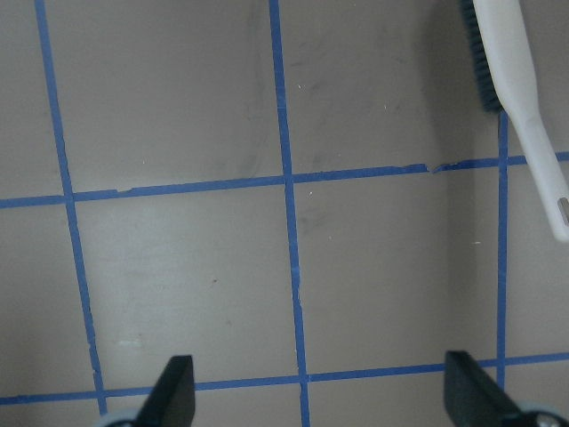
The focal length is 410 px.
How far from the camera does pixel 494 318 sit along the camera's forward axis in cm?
48.6

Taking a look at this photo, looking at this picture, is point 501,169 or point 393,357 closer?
point 501,169

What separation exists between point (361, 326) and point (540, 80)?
13.32 inches

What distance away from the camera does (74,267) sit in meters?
0.47

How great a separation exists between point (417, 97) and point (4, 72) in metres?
0.45

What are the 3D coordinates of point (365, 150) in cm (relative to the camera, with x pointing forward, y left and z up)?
(45.3, -8.4, 6.6)

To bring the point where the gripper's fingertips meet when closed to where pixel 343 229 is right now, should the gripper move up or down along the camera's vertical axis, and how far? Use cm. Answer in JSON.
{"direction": "up", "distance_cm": 3.8}

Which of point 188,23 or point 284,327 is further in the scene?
point 284,327

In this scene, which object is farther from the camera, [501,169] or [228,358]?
[228,358]

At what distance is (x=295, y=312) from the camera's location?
48.3 centimetres

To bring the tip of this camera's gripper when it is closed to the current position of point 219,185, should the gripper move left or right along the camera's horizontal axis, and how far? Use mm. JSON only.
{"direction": "left", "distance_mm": 89}

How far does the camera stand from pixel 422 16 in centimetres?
43.0

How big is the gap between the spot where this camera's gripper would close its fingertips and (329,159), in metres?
0.32

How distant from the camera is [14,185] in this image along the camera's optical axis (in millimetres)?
457

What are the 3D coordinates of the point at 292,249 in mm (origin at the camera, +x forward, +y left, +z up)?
(471, -4, -44)

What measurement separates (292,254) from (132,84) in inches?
10.08

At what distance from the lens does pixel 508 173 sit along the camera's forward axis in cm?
45.8

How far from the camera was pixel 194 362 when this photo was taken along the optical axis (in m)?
0.49

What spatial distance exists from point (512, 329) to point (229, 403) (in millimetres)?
352

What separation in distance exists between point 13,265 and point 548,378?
0.65 meters

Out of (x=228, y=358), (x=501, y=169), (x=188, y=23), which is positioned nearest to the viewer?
(x=188, y=23)

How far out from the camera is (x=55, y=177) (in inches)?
17.92

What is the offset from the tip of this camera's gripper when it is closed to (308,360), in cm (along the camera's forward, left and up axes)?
(33.3, -1.2, -12.0)

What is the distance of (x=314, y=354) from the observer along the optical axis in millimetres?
492

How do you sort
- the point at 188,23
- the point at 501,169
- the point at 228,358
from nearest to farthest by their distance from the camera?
the point at 188,23 < the point at 501,169 < the point at 228,358

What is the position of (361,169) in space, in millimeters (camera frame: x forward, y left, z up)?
(457, -79, 46)

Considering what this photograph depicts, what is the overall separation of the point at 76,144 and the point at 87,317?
0.657 ft
